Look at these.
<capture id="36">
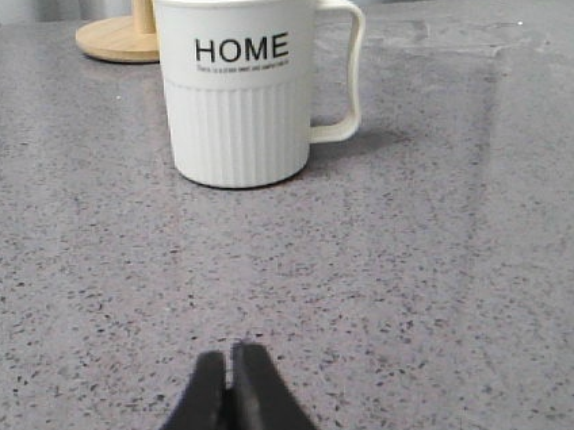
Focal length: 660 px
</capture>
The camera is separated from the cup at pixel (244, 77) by 318 mm.
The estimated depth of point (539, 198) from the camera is 339 mm.
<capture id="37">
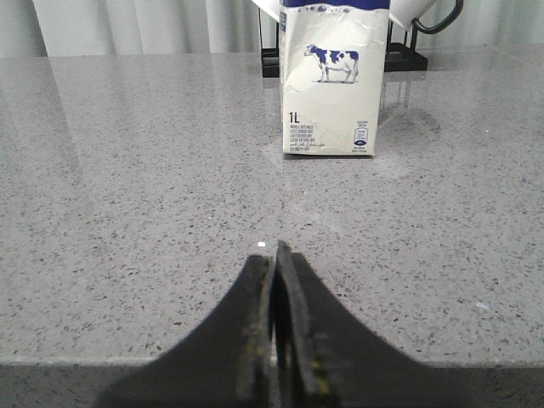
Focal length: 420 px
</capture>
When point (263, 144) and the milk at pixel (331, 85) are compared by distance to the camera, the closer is the milk at pixel (331, 85).
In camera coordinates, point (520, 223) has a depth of 247 mm.
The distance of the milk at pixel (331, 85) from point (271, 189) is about 88 mm.
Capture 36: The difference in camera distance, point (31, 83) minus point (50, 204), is 184 mm.
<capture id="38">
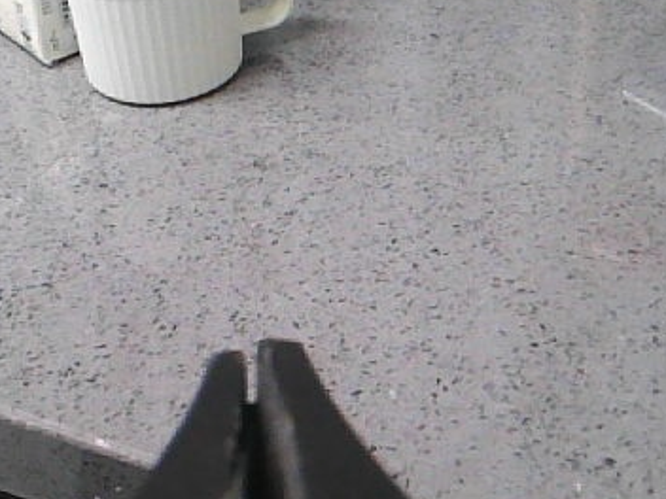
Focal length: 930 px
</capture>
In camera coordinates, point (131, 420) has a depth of 280 mm.
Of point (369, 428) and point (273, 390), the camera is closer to point (273, 390).
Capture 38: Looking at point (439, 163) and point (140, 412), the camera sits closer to point (140, 412).
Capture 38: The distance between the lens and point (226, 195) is 364 mm.
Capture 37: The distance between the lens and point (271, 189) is 295 mm.
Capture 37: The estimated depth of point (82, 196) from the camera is 296 mm.
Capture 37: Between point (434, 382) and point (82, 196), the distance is 285 mm.
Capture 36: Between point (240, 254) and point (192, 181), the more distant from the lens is point (192, 181).
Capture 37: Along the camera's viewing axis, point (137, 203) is 284 mm out.
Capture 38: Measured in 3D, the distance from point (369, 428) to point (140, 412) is 68 mm.
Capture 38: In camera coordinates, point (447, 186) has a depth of 366 mm.
